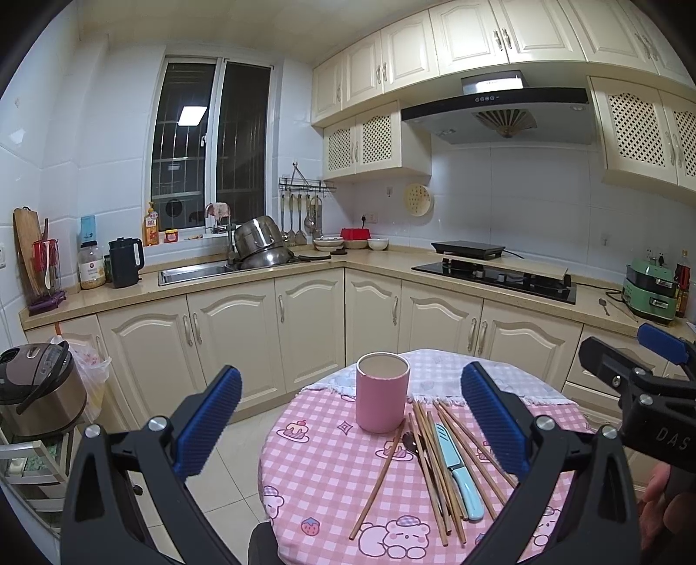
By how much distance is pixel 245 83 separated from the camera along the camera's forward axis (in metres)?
1.410

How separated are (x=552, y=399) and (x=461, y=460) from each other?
264 millimetres

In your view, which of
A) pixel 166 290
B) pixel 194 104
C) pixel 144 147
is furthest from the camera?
pixel 194 104

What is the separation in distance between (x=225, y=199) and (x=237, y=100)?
760mm

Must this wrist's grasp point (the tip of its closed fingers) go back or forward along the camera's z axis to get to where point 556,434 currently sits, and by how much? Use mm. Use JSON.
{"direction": "back", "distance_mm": 75}

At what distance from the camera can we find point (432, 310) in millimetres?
1125

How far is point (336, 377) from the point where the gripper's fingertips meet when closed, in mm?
439

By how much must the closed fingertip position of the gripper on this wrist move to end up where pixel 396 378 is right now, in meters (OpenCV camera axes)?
(0.065, 0.088, 0.229)

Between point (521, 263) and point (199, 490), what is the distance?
1.760m

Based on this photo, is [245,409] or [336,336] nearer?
[245,409]

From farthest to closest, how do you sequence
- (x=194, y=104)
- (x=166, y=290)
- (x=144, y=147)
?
(x=194, y=104), (x=144, y=147), (x=166, y=290)

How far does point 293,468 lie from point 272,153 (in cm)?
191.0

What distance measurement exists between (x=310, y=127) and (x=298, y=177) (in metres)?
0.440

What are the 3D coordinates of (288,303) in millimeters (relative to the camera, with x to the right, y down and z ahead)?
(-312, 63, 1325)

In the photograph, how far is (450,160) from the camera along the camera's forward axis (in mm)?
1463

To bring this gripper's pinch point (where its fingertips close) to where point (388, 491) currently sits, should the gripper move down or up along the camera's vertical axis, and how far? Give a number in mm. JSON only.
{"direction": "down", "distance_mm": 224}

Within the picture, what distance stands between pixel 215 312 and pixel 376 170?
1246 millimetres

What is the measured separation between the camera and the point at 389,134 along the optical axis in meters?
1.389

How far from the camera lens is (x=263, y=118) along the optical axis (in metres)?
1.599

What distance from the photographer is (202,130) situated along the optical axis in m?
1.345

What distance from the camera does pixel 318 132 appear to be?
5.971ft

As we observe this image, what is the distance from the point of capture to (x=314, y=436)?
1.238ft

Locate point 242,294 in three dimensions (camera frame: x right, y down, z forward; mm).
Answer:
(-491, 13, 1150)

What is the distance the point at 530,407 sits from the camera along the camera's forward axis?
39.2cm

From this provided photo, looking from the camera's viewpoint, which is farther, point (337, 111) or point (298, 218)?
point (298, 218)

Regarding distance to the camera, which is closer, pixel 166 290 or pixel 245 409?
pixel 166 290

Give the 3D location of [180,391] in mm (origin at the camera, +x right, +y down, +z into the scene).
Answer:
(-795, 471, 1002)
